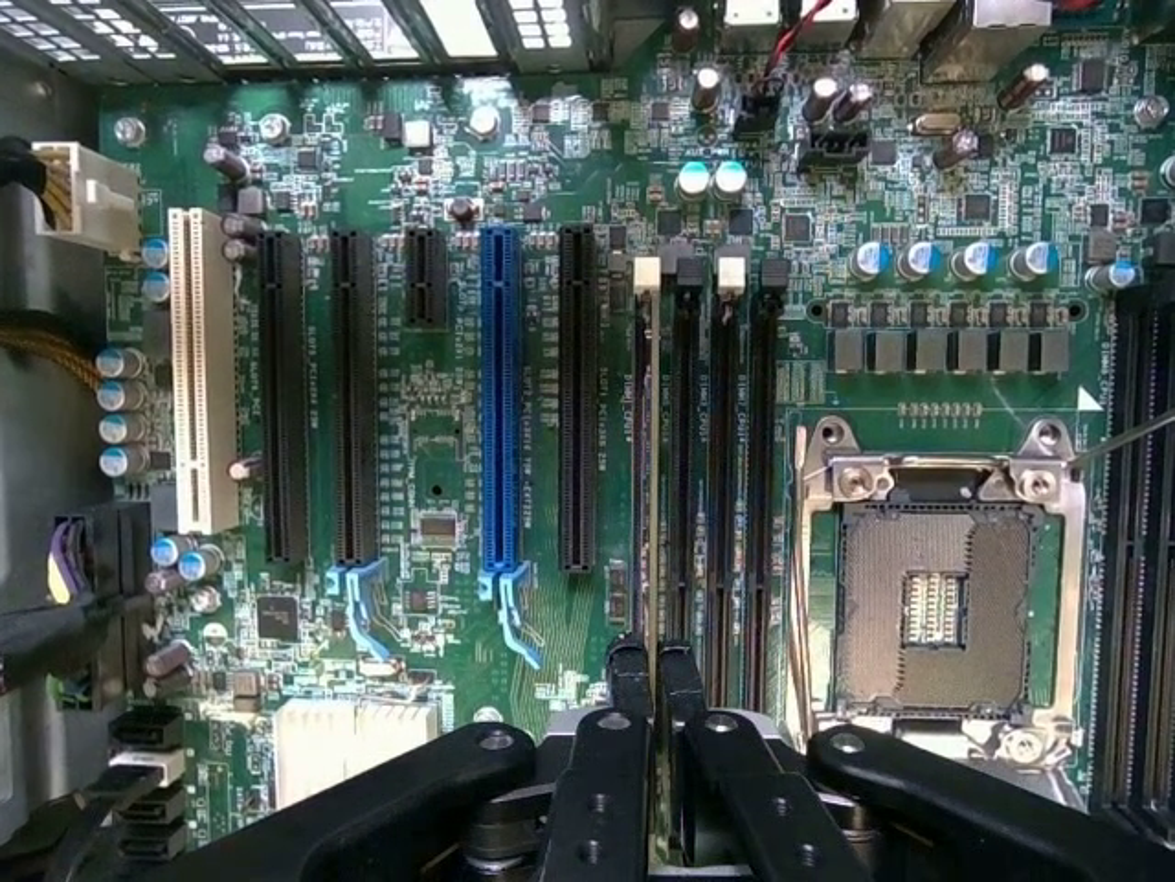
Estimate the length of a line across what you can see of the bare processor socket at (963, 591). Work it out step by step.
Actual size: about 7.6 cm
Edge pixels: (794, 584), (1080, 596)
Size in the image = sqrt((1080 - 794)^2 + (596 - 584)^2) = 286 px
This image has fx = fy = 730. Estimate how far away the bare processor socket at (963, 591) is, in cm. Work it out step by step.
Distance = focal length * actual size / size in the image = 730 * 7.6 / 286 = 19.4 cm
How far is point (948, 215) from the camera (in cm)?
18.7
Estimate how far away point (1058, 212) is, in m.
0.185
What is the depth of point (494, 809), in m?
0.095
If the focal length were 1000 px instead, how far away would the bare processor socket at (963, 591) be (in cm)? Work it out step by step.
Distance = focal length * actual size / size in the image = 1000 * 7.6 / 286 = 26.6 cm
